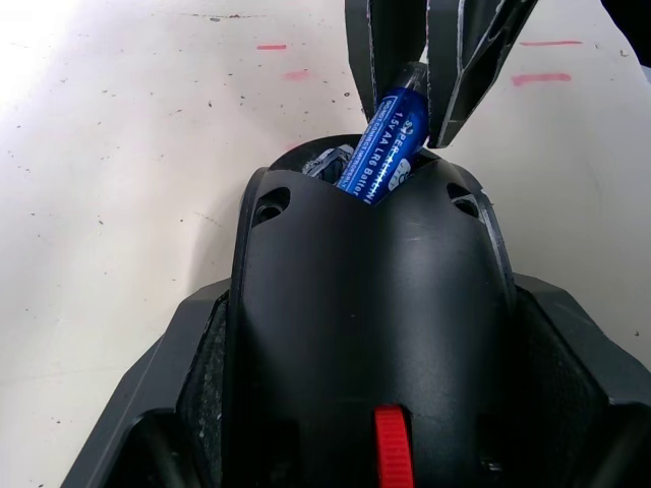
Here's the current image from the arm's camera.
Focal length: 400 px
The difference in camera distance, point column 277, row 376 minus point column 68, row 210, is -2.4 in.
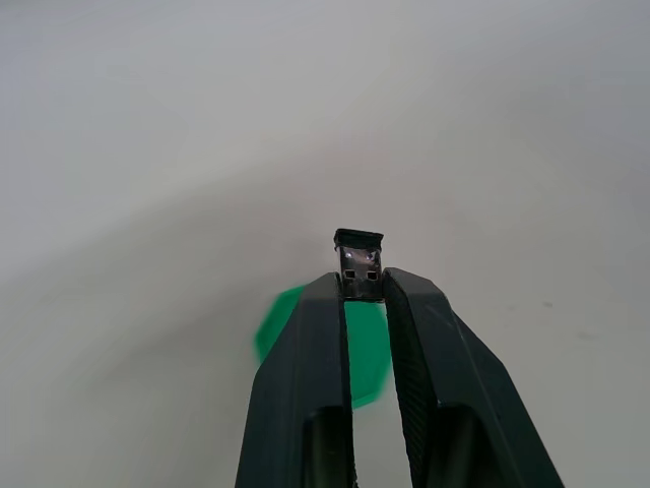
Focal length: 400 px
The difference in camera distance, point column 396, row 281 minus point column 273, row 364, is 0.9 in.
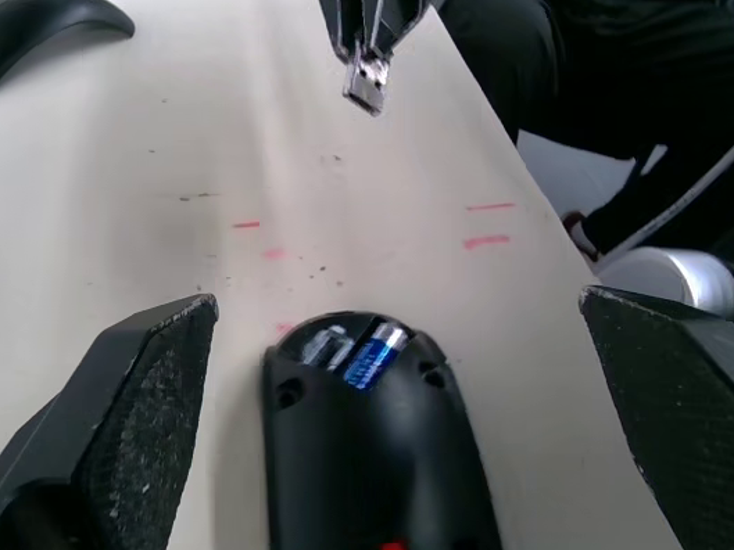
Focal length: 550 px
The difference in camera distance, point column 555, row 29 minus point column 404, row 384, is 24.9 in.
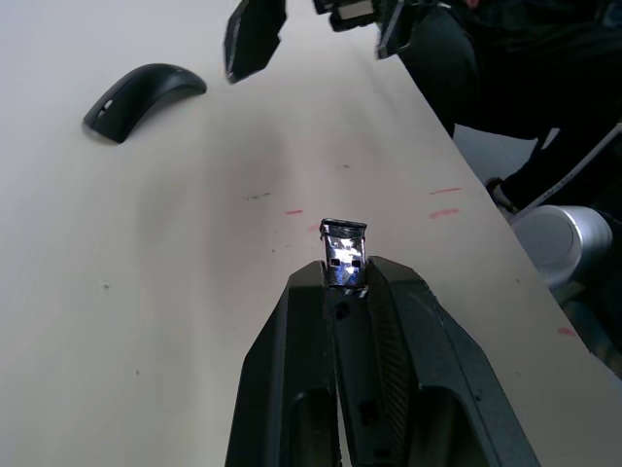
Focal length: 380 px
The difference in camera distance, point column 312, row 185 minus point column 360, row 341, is 7.4 in.
